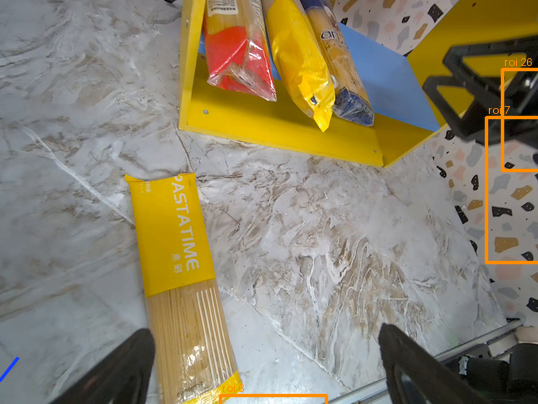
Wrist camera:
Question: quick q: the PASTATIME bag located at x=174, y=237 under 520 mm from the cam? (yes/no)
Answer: Yes.

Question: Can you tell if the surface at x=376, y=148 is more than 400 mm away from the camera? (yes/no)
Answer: Yes.

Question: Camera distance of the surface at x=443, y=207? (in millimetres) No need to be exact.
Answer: 647 mm.

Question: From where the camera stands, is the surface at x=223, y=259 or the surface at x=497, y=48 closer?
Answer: The surface at x=497, y=48.

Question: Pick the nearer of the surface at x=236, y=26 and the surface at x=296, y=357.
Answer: The surface at x=236, y=26.

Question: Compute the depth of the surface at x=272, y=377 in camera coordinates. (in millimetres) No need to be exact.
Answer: 288 mm.

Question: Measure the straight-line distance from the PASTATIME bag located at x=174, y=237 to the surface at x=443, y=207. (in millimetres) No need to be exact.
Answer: 717 mm.

